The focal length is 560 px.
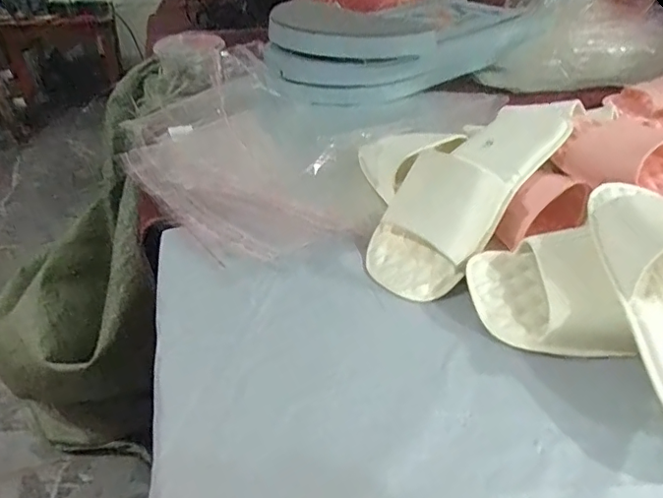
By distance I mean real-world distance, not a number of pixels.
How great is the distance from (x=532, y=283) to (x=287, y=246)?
0.239 metres

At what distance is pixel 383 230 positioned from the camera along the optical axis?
561 mm

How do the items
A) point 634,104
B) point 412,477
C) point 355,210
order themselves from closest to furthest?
point 412,477 → point 355,210 → point 634,104

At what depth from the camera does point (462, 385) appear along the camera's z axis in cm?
42.5

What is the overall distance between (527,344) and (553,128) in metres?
0.249

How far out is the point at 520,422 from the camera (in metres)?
0.399

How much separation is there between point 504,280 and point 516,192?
0.325 ft

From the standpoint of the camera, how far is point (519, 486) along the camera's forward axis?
1.178ft

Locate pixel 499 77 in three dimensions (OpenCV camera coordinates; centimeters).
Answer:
(30.4, -31.1, 101.1)

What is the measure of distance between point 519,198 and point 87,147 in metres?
2.036

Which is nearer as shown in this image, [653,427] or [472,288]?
[653,427]

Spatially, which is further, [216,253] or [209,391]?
[216,253]

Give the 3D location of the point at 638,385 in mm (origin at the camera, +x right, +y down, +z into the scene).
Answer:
(231, 102, 419)

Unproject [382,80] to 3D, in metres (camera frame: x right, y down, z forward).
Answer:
(0.080, -0.265, 0.876)

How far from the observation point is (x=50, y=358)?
2.840 ft

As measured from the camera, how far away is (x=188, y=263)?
570mm

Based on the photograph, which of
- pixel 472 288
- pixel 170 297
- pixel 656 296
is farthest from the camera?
pixel 170 297

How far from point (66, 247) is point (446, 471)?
94.6 centimetres

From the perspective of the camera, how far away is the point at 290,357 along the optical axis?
1.460ft

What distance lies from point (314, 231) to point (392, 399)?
0.733 feet

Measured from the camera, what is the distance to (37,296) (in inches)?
38.01

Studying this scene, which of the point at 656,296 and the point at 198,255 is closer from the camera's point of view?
the point at 656,296

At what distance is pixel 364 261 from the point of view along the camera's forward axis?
55.9 centimetres
